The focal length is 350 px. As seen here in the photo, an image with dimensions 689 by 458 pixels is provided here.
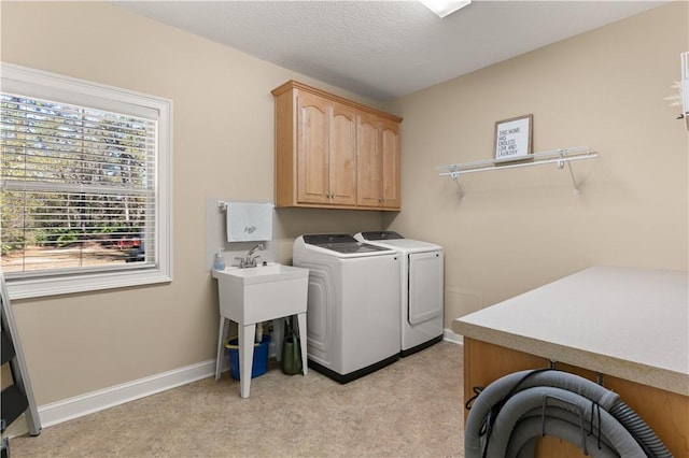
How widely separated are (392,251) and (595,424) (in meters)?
2.18

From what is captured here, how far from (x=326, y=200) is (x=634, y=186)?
2214mm

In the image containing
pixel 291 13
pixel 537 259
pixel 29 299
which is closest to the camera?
pixel 29 299

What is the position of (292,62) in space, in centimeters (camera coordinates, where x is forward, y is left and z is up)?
(296, 44, 141)

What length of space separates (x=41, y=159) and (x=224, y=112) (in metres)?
1.18

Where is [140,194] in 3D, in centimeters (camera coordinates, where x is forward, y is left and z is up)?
(236, 138, 24)

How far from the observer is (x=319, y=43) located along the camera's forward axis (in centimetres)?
264

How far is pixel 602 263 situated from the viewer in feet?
8.08

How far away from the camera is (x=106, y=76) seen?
2.17 m

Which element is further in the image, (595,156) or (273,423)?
(595,156)

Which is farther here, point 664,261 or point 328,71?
point 328,71

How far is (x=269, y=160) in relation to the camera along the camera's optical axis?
2.96 m

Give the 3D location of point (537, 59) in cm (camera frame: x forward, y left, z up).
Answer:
(276, -153, 135)

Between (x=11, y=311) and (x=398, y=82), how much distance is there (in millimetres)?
3297

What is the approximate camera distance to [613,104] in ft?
7.93

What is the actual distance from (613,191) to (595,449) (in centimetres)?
229

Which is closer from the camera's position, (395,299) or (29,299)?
(29,299)

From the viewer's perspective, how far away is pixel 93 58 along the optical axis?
213 cm

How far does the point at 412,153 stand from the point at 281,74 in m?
1.51

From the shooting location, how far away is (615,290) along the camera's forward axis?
1.49m

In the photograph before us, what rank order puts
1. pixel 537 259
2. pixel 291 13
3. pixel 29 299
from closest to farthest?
pixel 29 299
pixel 291 13
pixel 537 259

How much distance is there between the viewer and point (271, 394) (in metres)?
2.34

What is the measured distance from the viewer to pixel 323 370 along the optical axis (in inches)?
103
